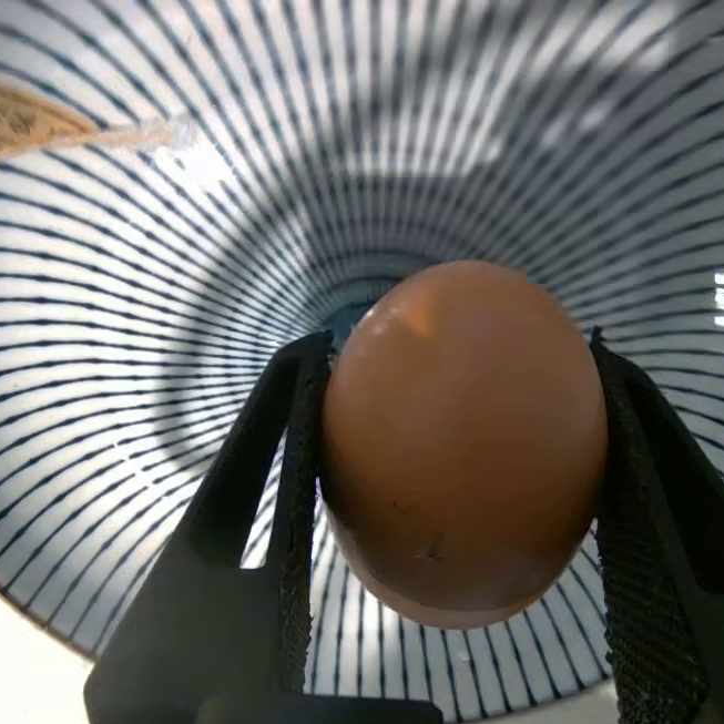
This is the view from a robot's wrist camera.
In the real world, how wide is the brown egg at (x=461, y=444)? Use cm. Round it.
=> 4 cm.
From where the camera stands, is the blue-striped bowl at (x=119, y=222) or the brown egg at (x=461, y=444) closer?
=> The brown egg.
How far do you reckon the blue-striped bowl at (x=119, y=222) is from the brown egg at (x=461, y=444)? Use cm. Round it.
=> 8 cm.
